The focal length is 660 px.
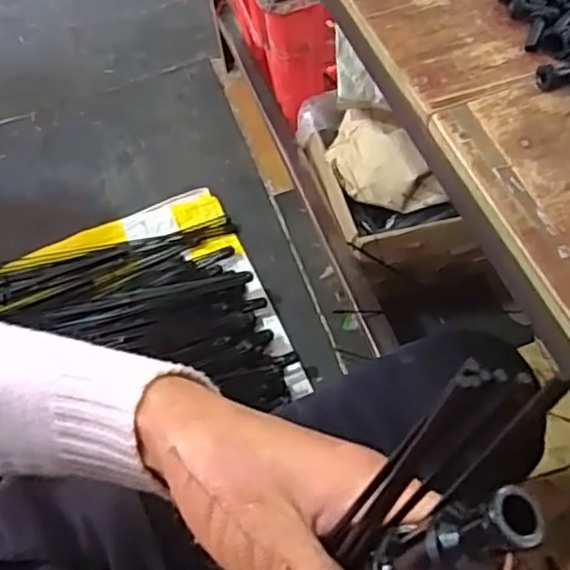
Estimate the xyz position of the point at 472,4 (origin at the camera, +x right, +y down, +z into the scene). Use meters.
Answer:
(0.155, -0.232, 0.508)

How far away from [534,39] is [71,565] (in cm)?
48.1

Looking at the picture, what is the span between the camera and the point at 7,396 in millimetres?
331

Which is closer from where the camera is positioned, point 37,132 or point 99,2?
point 37,132

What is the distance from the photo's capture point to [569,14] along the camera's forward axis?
1.555 feet

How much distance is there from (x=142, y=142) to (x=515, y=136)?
109.3 cm

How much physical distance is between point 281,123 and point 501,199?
0.821 m

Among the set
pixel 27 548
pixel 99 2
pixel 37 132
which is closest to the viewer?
pixel 27 548

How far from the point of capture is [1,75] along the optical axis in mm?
1470

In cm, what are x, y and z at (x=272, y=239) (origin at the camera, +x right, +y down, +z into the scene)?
(-2.6, -9.6, 127.7)

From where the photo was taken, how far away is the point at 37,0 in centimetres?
156.7

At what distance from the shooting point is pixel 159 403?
0.942 ft

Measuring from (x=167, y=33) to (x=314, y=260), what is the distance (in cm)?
69.1

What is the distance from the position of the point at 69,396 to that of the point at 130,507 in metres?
0.183

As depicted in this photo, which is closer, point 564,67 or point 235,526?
point 235,526

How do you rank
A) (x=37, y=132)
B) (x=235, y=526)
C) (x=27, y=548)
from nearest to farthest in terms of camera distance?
(x=235, y=526), (x=27, y=548), (x=37, y=132)

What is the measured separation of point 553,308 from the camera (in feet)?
1.293

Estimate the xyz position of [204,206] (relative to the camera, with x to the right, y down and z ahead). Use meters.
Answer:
(-0.160, -0.161, 1.284)

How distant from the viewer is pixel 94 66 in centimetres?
147.4

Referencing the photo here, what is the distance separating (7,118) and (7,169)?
14.3cm

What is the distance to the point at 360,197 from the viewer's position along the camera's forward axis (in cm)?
102.3

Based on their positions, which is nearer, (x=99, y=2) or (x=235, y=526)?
(x=235, y=526)

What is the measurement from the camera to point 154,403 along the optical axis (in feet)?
0.940
